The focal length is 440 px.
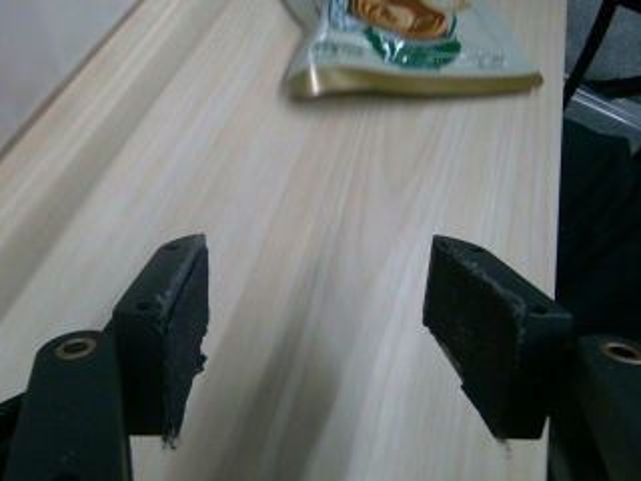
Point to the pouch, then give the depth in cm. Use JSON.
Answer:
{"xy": [411, 49], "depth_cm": 19.4}

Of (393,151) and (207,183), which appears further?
(393,151)

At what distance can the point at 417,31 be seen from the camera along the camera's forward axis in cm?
20.2

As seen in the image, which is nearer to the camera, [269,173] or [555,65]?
[269,173]

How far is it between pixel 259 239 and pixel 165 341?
80 mm

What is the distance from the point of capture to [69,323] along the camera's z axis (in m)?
0.117

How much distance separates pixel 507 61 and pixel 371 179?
108mm

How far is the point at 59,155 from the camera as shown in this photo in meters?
0.136

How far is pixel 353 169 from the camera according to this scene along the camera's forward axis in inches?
6.57

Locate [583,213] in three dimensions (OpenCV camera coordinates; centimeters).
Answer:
(16.2, -1.7, 28.4)

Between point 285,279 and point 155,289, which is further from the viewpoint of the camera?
point 285,279

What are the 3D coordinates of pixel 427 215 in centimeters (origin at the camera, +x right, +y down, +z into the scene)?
(4.0, -0.9, 16.7)

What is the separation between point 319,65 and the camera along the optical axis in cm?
16.9

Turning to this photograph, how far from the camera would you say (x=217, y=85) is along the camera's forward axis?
0.167m

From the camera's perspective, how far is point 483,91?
20.3cm

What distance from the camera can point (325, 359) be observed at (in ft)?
0.438

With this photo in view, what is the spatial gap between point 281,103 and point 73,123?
3.04 inches

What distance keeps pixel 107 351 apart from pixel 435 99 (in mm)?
176
